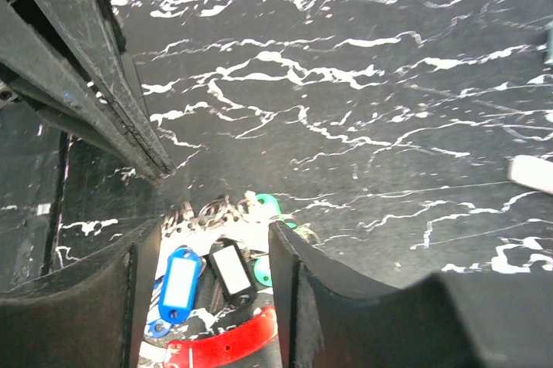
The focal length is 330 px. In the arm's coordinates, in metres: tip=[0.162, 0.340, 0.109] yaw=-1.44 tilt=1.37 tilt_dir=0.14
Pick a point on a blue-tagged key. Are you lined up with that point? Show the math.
Blue-tagged key: at (185, 262)
Going straight down, the gripper lands at: (221, 271)
Gap right in the image ≈ -0.024 m
Gap up in the image ≈ 0.005 m
Image right, in the arm's axes = (cos(yaw), sin(yaw)) = (cos(-1.44), sin(-1.44)) = (0.130, -0.991)
Image up, in the arm's axes = (-sin(yaw), cos(yaw)) = (0.991, 0.130)
Move = gap right * image right + gap up * image up = -0.024 * (0.130, -0.991) + 0.005 * (0.991, 0.130) = (0.002, 0.024) m
Goal = tip + move = (0.162, 0.340) + (0.002, 0.024) = (0.164, 0.364) m
Length of the move = sqrt(0.002^2 + 0.024^2) = 0.024 m
Lined up (within 0.02 m)? 0.024 >= 0.02, so no
